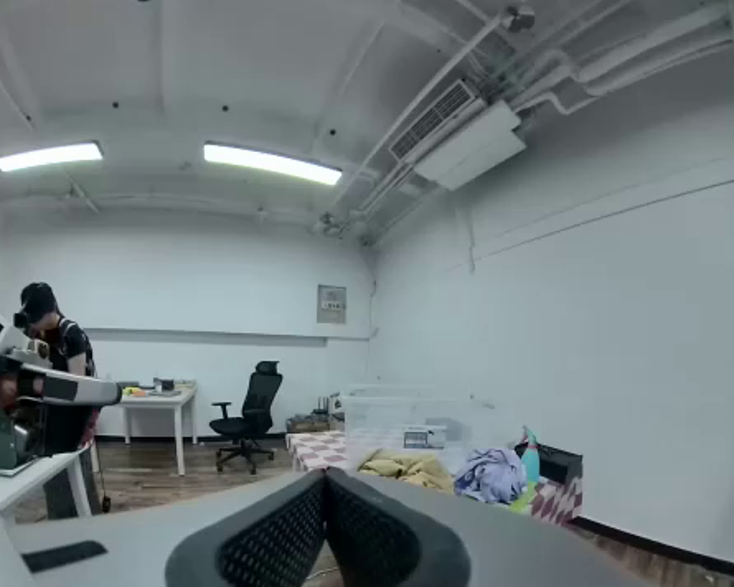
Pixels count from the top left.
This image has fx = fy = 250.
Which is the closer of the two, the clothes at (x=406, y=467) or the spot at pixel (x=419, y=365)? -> the clothes at (x=406, y=467)
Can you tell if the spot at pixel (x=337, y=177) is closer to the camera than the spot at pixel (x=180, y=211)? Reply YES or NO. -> YES
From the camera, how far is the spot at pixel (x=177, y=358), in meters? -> 2.45 meters
